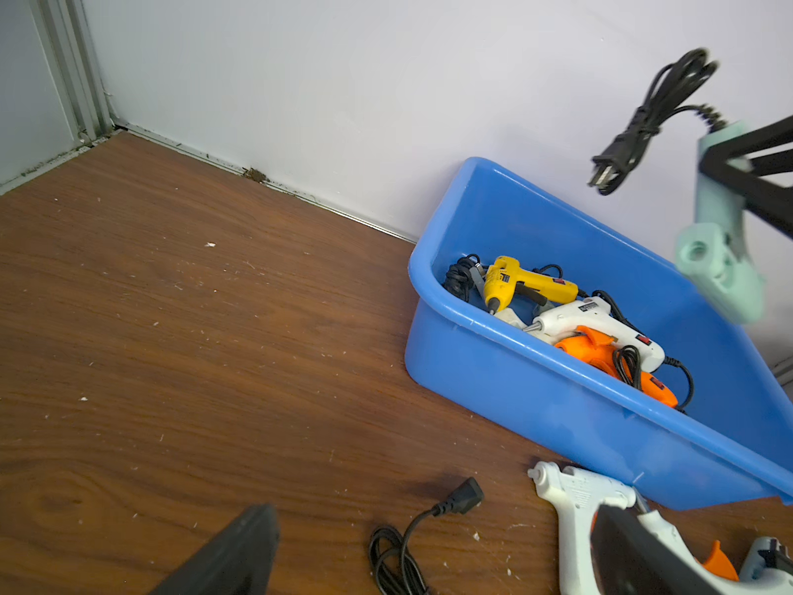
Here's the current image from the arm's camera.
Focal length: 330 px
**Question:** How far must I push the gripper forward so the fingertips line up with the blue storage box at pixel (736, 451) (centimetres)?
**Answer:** About 11.8 cm along the axis.

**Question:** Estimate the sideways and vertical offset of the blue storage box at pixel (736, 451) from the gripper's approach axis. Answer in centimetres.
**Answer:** Move the gripper 23.0 cm right and 10.5 cm down.

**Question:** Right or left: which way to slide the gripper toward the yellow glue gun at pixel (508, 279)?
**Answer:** Pretty sure it's right.

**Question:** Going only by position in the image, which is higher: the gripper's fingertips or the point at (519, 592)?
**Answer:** The gripper's fingertips are higher in the image.

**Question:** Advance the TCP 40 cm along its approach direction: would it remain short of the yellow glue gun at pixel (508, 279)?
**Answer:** No

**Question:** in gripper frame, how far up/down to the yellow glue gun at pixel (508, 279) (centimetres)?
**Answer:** For the arm to point straight at the yellow glue gun at pixel (508, 279), its up/down shift in the gripper's frame is 5.1 cm down.

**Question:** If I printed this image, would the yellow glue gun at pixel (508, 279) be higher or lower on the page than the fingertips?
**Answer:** The yellow glue gun at pixel (508, 279) is higher in the image.

